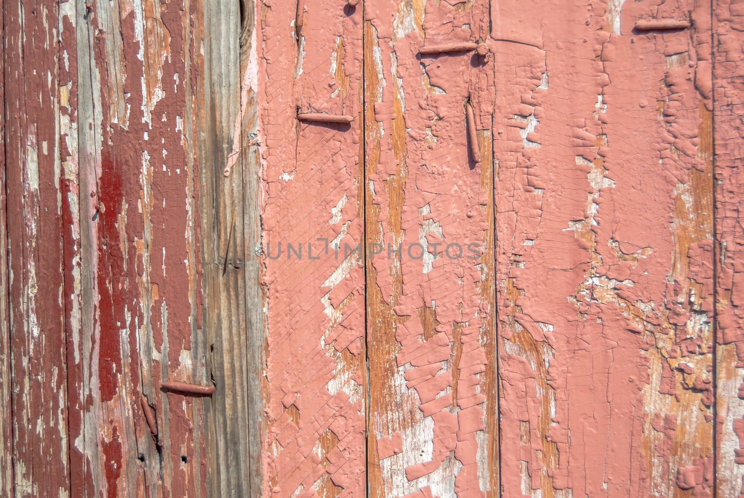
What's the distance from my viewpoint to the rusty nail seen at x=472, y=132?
Close to 27.8 centimeters.

